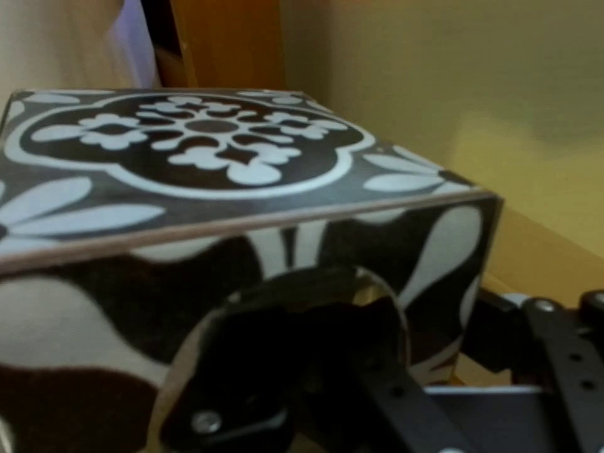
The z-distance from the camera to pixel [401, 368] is 93 mm.
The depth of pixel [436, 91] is 291 mm.
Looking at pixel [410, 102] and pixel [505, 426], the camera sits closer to pixel [505, 426].
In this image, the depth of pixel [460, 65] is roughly 270 mm.
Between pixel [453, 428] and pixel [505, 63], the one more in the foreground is pixel [453, 428].
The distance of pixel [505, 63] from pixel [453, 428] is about 229 mm.
